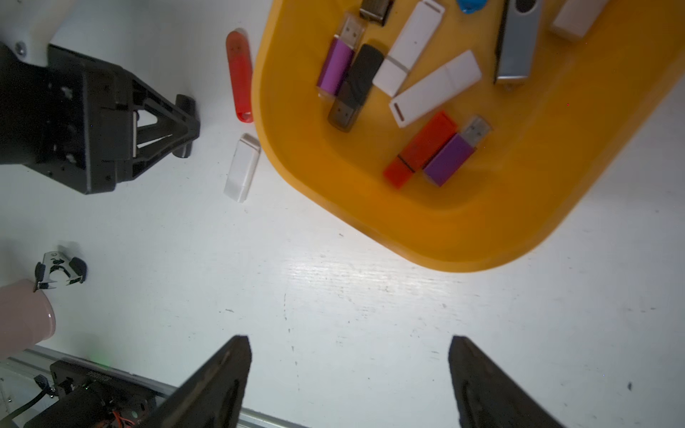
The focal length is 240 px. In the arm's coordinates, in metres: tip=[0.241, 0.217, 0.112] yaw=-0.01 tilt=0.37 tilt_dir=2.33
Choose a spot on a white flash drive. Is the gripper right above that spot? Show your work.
White flash drive: pixel (422, 24)
Spot straight below the gripper: (378, 253)
Gap right in the image ≈ 0.024 m
Gap up in the image ≈ 0.146 m
Image right, in the arm's axes = (cos(yaw), sin(yaw)) = (cos(-0.01), sin(-0.01)) = (1.000, -0.010)
Image up, in the arm's axes = (-sin(yaw), cos(yaw)) = (0.010, 1.000)
Move = gap right × image right + gap up × image up = 0.024 × (1.000, -0.010) + 0.146 × (0.010, 1.000) = (0.025, 0.146) m
Goal = tip + move = (0.241, 0.217) + (0.025, 0.146) = (0.266, 0.363) m
Distance to move = √(0.025² + 0.146²) = 0.148 m
Lined up (within 0.02 m)? 0.148 ≥ 0.02, so no
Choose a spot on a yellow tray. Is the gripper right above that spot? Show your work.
Yellow tray: pixel (533, 113)
Spot straight below the gripper: (378, 253)
Gap right in the image ≈ 0.094 m
Gap up in the image ≈ 0.096 m
Image right, in the arm's axes = (cos(yaw), sin(yaw)) = (cos(-0.01), sin(-0.01)) = (1.000, -0.010)
Image up, in the arm's axes = (-sin(yaw), cos(yaw)) = (0.010, 1.000)
Move = gap right × image right + gap up × image up = 0.094 × (1.000, -0.010) + 0.096 × (0.010, 1.000) = (0.095, 0.095) m
Goal = tip + move = (0.241, 0.217) + (0.095, 0.095) = (0.336, 0.312) m
Distance to move = √(0.095² + 0.095²) = 0.134 m
Lined up (within 0.02 m)? 0.134 ≥ 0.02, so no
